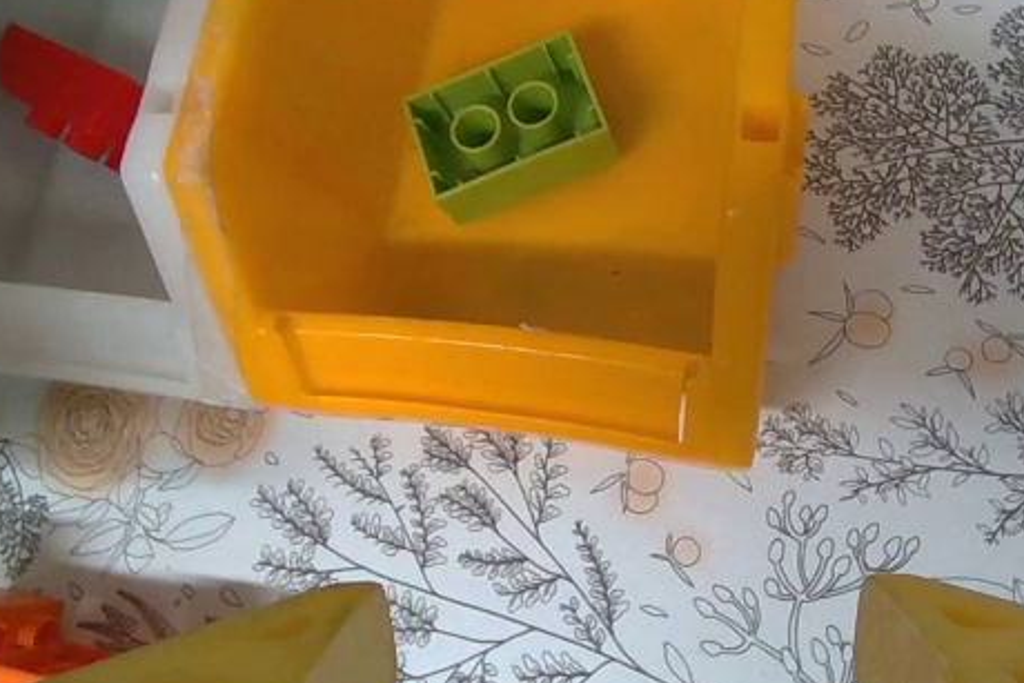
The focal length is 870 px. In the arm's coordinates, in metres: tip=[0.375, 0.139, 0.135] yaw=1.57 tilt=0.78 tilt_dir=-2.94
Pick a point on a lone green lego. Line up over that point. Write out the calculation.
Lone green lego: at (513, 123)
Where the gripper would land: (720, 593)
Gap right in the picture ≈ -0.045 m
Gap up in the picture ≈ 0.117 m
Picture right, in the arm's axes = (cos(yaw), sin(yaw)) = (cos(1.57), sin(1.57)) = (0.001, 1.000)
Picture up, in the arm's axes = (-sin(yaw), cos(yaw)) = (-1.000, 0.001)
Move = gap right × picture right + gap up × picture up = -0.045 × (0.001, 1.000) + 0.117 × (-1.000, 0.001) = (-0.117, -0.045) m
Target = tip + move = (0.375, 0.139) + (-0.117, -0.045) = (0.258, 0.094) m
Length of the move = √((-0.117)² + (-0.045)²) = 0.125 m
Lined up before the move (within 0.02 m)? 0.125 ≥ 0.02, so no
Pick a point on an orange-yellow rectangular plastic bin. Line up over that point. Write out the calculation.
Orange-yellow rectangular plastic bin: at (497, 368)
Where the gripper would land: (720, 593)
Gap right in the picture ≈ -0.041 m
Gap up in the picture ≈ 0.047 m
Picture right, in the arm's axes = (cos(yaw), sin(yaw)) = (cos(1.57), sin(1.57)) = (0.001, 1.000)
Picture up, in the arm's axes = (-sin(yaw), cos(yaw)) = (-1.000, 0.001)
Move = gap right × picture right + gap up × picture up = -0.041 × (0.001, 1.000) + 0.047 × (-1.000, 0.001) = (-0.047, -0.041) m
Target = tip + move = (0.375, 0.139) + (-0.047, -0.041) = (0.328, 0.098) m
Length of the move = √((-0.047)² + (-0.041)²) = 0.062 m
Lined up before the move (within 0.02 m)? 0.062 ≥ 0.02, so no
